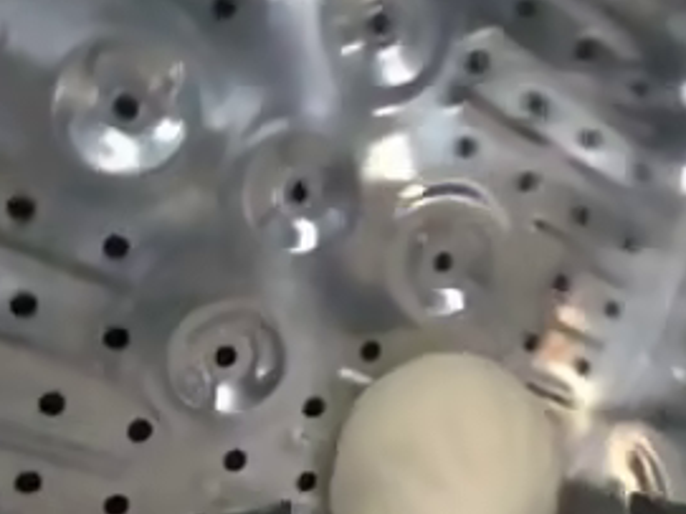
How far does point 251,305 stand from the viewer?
9.65 inches

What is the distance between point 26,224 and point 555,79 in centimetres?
16.4

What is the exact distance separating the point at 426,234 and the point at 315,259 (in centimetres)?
3.6

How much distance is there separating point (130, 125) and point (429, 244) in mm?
93

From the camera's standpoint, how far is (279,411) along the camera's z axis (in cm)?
26.8

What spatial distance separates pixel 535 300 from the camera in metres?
0.275

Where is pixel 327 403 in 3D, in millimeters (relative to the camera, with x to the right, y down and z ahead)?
(-4, 47, 269)

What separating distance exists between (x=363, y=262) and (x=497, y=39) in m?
0.081

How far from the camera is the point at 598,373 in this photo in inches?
11.21

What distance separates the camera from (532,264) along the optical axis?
27.4 centimetres

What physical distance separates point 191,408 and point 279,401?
0.089ft

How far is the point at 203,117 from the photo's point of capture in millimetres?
233

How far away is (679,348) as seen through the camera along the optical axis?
0.958 feet

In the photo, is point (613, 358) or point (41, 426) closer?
point (41, 426)

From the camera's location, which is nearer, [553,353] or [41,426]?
[41,426]

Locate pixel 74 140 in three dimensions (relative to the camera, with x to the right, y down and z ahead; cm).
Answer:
(-6.7, -2.9, 22.3)

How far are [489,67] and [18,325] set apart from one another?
6.10 inches

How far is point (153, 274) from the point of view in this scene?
23.5 centimetres

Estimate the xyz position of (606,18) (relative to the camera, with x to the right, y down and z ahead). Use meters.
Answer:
(0.087, -0.078, 0.274)

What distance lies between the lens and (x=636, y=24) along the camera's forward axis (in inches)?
10.89

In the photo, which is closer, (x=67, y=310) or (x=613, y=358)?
(x=67, y=310)
